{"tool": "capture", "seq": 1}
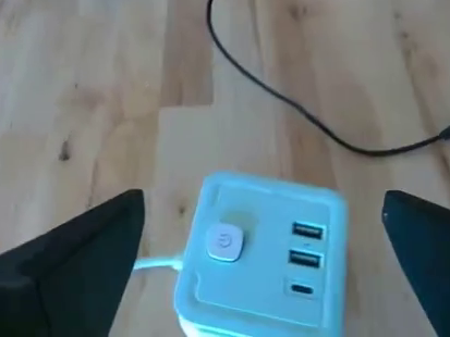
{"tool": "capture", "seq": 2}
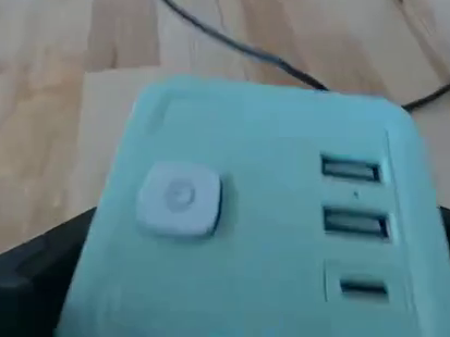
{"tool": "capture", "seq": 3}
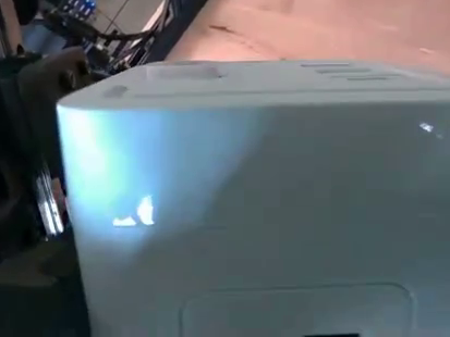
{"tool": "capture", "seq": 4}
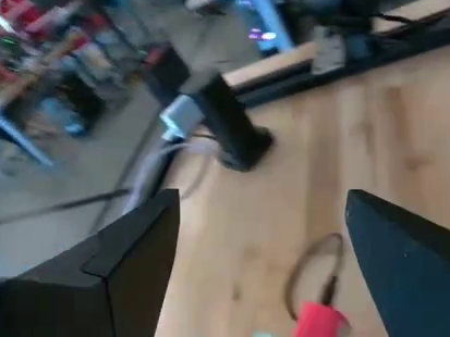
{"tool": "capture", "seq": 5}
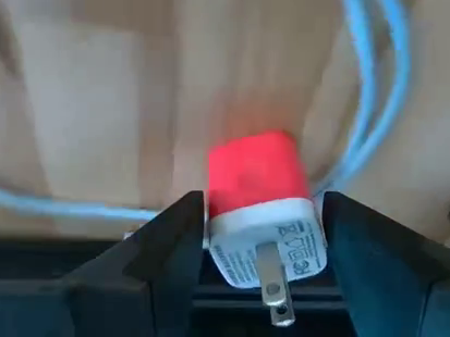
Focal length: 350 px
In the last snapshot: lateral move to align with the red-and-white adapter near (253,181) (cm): left 0.3
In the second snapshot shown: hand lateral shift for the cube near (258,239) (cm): left 0.5
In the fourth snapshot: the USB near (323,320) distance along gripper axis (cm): 10.1
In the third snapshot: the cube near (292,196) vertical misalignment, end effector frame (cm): up 3.4
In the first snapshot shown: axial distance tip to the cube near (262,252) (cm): 2.8
